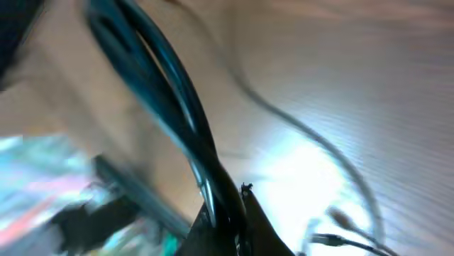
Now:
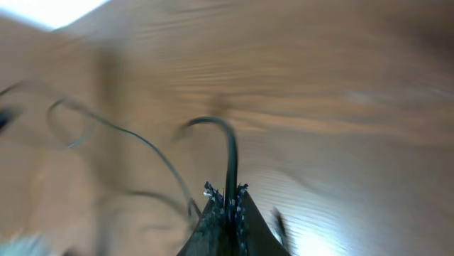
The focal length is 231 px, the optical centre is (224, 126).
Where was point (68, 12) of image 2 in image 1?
out of view
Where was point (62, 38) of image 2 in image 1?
out of view
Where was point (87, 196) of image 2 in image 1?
[123, 98]
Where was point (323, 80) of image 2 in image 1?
out of view
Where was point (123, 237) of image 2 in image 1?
[176, 153]
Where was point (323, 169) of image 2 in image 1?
out of view
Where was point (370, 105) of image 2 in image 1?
out of view
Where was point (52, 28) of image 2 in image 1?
out of view
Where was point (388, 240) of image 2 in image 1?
out of view
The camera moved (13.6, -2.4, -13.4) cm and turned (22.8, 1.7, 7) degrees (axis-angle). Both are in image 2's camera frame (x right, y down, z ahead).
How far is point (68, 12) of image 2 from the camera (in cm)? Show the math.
In image 1: out of view, so can't triangulate
Depth ≈ 72.1 cm
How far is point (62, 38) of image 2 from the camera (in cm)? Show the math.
In image 1: out of view, so can't triangulate
Depth ≈ 80.0 cm
